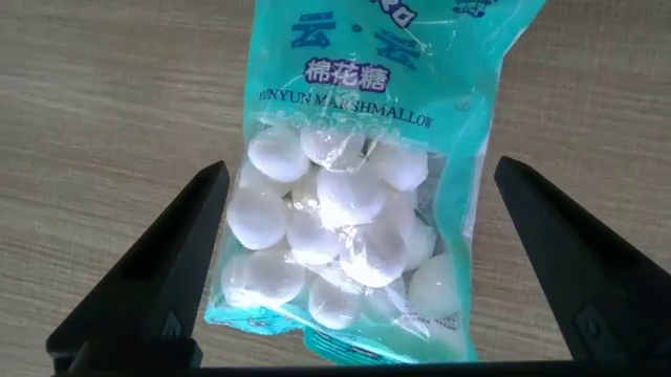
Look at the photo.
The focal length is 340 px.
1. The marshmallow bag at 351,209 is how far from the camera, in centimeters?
13.7 cm
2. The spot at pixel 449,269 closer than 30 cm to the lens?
yes
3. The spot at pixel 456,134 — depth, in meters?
0.132 m
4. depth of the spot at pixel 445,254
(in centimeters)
14.3 cm
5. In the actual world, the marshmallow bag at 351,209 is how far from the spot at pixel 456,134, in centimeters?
5.0 cm
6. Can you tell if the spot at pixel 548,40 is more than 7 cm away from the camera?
yes
